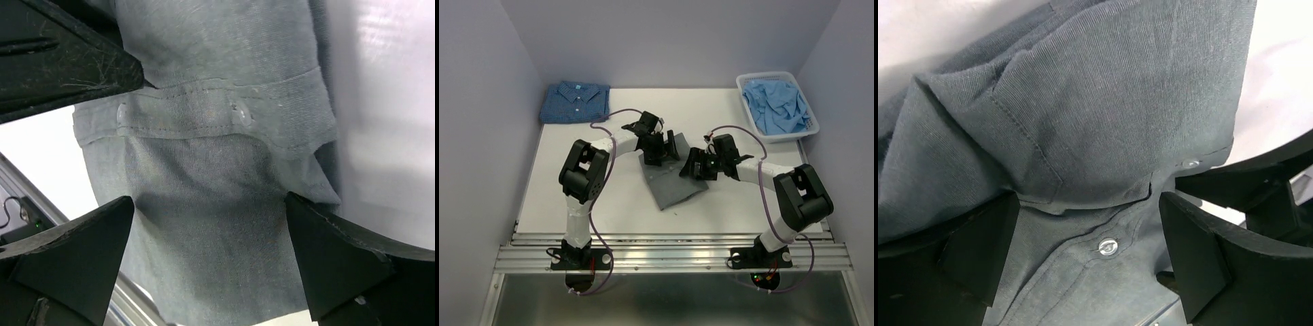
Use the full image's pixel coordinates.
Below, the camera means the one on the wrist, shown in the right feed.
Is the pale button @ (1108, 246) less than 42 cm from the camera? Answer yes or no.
Yes

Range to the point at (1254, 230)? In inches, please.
9.1 in.

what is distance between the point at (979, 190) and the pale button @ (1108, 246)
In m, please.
That's roughly 0.106 m.

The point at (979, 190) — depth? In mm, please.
Depth: 109 mm.

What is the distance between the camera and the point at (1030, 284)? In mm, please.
About 174 mm from the camera.

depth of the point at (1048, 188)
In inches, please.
Close to 5.3 in.

